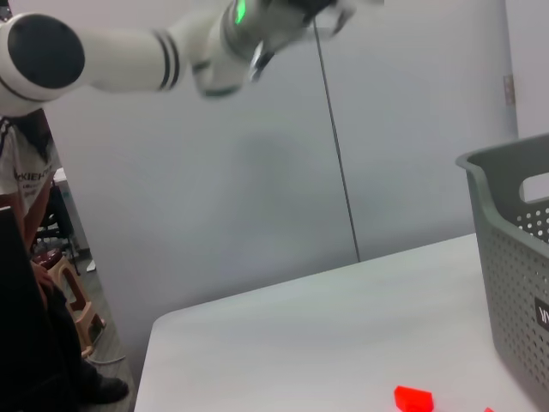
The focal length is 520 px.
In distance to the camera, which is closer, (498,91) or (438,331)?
(438,331)

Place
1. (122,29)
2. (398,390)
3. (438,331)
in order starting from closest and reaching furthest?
(398,390) < (438,331) < (122,29)

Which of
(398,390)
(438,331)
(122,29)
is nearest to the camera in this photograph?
(398,390)

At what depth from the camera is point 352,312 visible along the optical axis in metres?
0.649

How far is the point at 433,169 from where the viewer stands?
0.811 m

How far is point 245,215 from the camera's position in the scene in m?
0.794

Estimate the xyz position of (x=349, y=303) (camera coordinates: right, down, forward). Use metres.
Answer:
(0.091, 0.123, 0.676)

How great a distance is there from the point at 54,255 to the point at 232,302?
1.944m

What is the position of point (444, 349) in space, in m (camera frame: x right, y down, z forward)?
(0.167, 0.143, 0.532)

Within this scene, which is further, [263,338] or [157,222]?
[157,222]

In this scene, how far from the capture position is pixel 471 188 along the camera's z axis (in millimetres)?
447

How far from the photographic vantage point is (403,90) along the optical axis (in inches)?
30.61

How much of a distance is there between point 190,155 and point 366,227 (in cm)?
29.6

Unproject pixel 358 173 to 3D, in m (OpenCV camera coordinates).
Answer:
(0.123, -0.054, 0.805)

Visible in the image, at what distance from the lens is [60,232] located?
3.814m

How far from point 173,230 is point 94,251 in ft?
0.391

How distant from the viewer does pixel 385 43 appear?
75.9cm

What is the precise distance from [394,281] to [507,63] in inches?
14.24

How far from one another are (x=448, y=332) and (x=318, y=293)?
206 millimetres

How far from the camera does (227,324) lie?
2.278ft

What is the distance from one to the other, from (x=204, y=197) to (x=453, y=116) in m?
0.395

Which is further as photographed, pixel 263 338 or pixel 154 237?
pixel 154 237

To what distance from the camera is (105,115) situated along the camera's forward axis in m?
0.736
